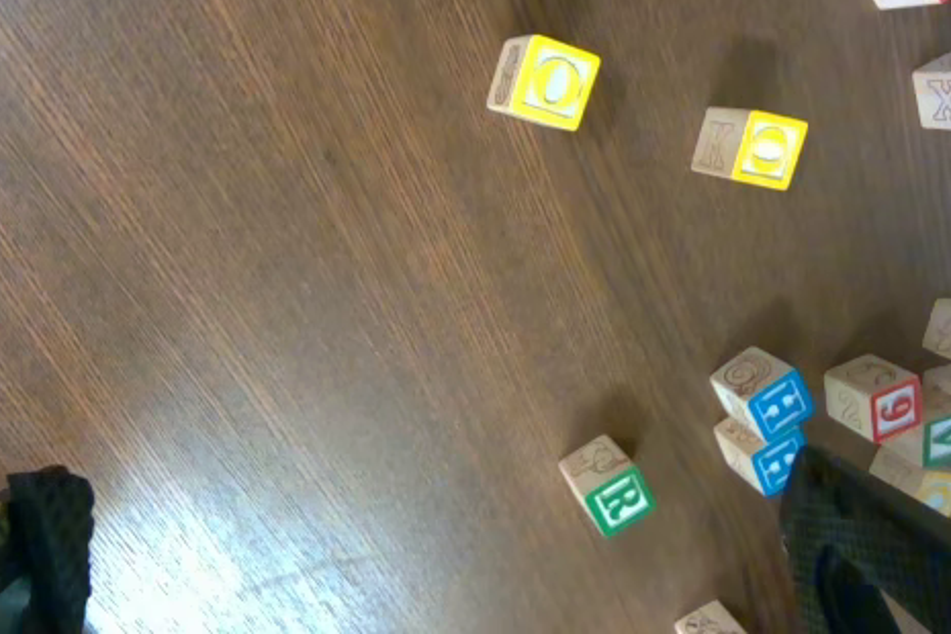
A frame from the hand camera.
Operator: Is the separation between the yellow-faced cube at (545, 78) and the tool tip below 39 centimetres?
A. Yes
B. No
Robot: A
